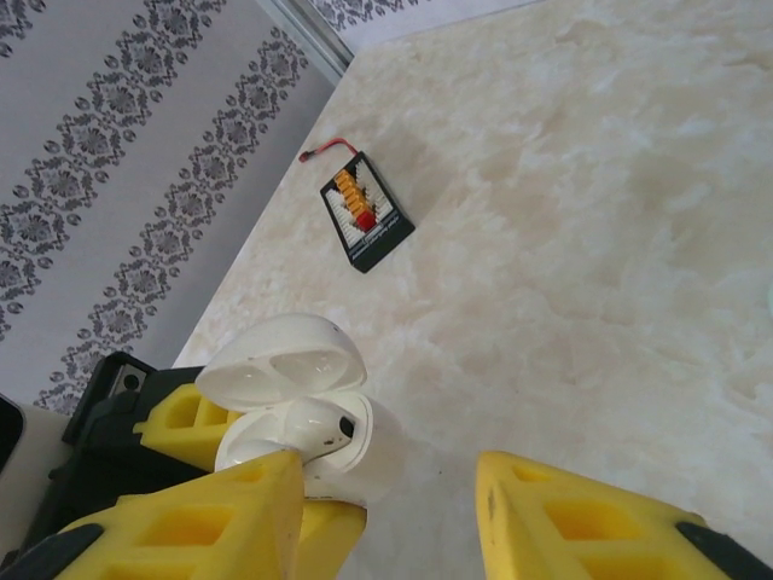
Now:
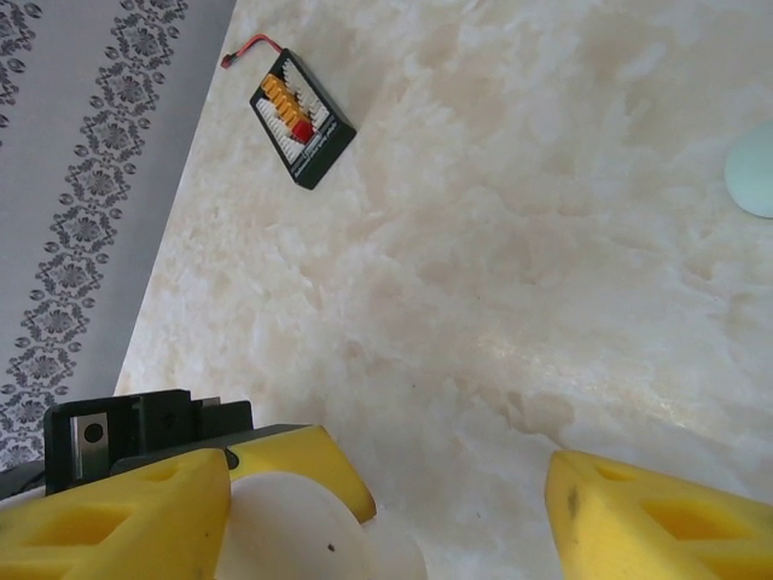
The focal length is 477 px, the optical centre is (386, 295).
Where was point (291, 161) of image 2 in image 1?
[350, 245]
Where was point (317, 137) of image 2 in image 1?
[378, 227]
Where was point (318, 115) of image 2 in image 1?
[382, 209]
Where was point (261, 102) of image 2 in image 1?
[330, 192]
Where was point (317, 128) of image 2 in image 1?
[379, 220]
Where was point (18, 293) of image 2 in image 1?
[69, 328]
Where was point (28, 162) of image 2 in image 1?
[113, 214]
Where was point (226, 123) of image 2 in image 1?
[293, 207]
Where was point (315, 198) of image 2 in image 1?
[367, 281]
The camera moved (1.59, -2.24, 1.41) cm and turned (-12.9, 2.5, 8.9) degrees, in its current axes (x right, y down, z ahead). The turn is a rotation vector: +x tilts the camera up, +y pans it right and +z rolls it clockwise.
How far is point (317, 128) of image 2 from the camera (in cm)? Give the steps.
Same point in image 1: (379, 220)
Lens distortion: small
Corrected for the turn = (379, 220) rotated by (12.9, -2.5, -8.9) degrees = (336, 108)
Shift in y = 108 - 128 = -20 px
Pixels from centre = 108 - 295 = -187 px
Depth = (focal length * move down - pixels from centre * move ahead) / shift = (477 * (-2.24) - (-187) * 1.41) / (-20) = (-1068.48 - (-263.67)) / (-20) = -804.81 / (-20) = 40.2 cm
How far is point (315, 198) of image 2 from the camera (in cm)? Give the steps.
Same point in image 1: (367, 281)
Lens distortion: small
Corrected for the turn = (367, 281) rotated by (12.9, -2.5, -8.9) degrees = (335, 176)
Shift in y = 176 - 198 = -22 px
Pixels from centre = 176 - 295 = -119 px
Depth = (focal length * move down - pixels from centre * move ahead) / shift = (477 * (-2.24) - (-119) * 1.41) / (-22) = (-1068.48 - (-167.79)) / (-22) = -900.69 / (-22) = 40.9 cm
